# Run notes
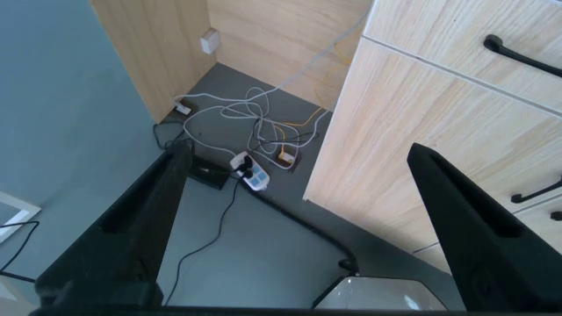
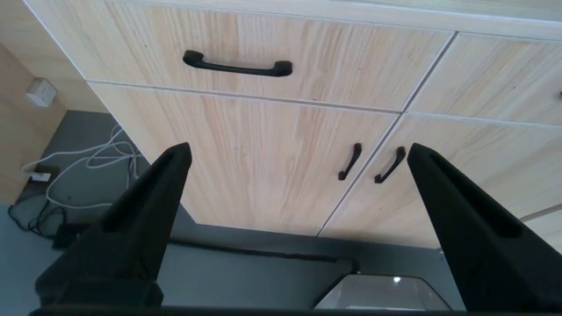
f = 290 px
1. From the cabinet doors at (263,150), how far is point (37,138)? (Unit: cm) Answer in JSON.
{"answer_cm": 104.4}
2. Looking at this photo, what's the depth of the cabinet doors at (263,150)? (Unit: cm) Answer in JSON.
{"answer_cm": 52.7}
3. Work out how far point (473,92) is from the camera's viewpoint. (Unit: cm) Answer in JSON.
{"answer_cm": 35.7}
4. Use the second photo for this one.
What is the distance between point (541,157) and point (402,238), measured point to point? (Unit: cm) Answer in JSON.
{"answer_cm": 56.5}
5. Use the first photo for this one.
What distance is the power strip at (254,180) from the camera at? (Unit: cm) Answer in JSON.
{"answer_cm": 111.0}
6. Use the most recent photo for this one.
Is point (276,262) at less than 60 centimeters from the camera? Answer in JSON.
{"answer": false}
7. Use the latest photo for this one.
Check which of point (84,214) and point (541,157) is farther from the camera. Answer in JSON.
{"answer": "point (84,214)"}
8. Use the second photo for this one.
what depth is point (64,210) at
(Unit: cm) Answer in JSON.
{"answer_cm": 103.5}
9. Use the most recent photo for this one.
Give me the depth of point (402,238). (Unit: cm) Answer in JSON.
{"answer_cm": 97.8}
